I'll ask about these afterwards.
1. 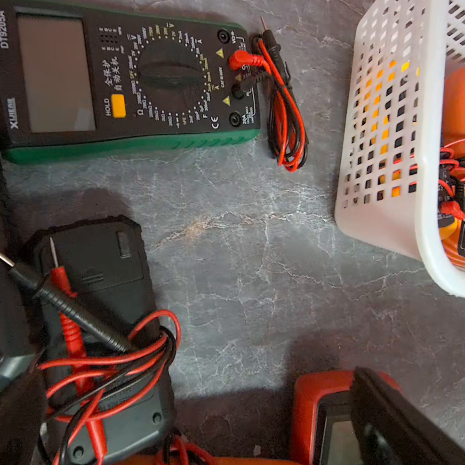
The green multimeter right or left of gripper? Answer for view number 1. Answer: left
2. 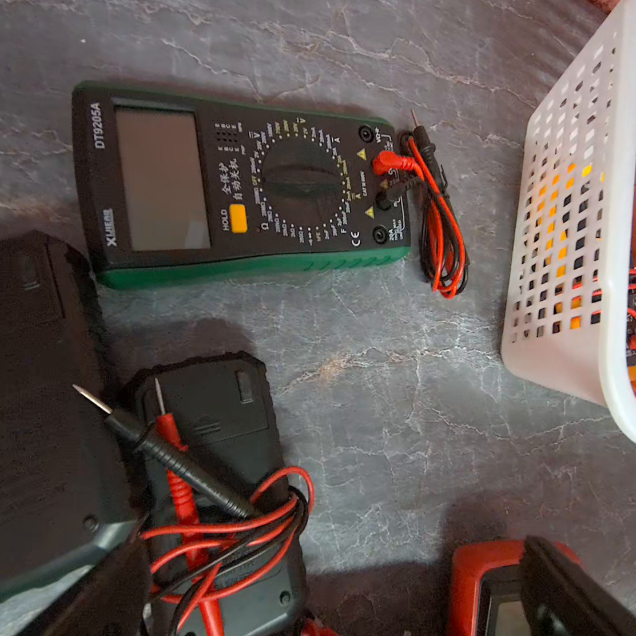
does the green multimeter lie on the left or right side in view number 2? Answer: left
